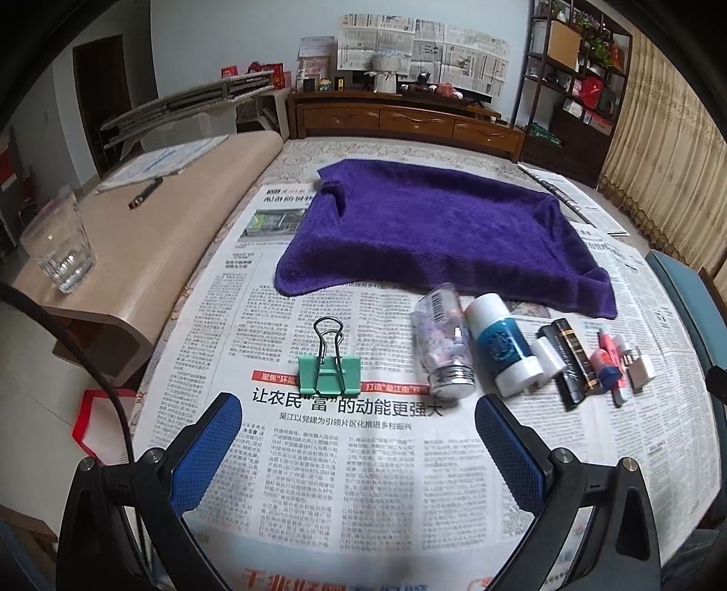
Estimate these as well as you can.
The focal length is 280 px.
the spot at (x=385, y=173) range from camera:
14 inches
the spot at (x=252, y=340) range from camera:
8 inches
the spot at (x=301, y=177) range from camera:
15 inches
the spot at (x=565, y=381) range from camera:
7 inches
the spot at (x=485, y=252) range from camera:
11 inches
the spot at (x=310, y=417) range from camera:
7 inches
